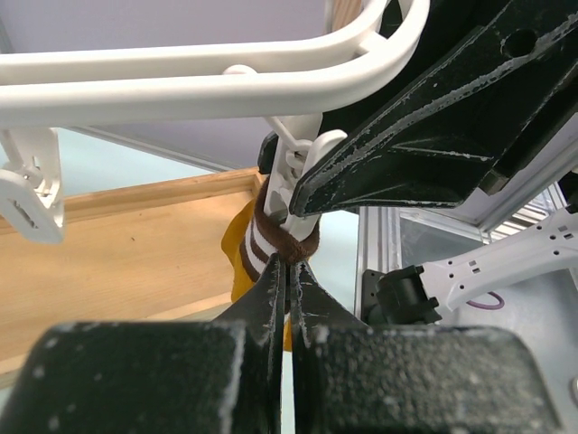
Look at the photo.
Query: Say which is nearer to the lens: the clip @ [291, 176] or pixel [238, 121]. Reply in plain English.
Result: Of pixel [238, 121] and the clip @ [291, 176], the one nearer the lens is the clip @ [291, 176].
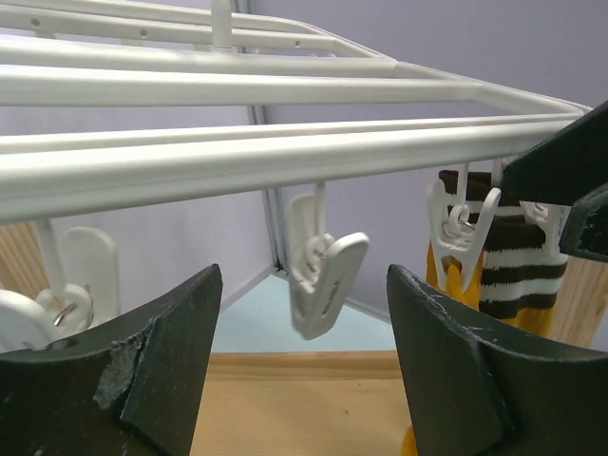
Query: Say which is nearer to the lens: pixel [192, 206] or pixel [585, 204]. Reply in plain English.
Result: Of pixel [585, 204] and pixel [192, 206], the one nearer the lens is pixel [585, 204].
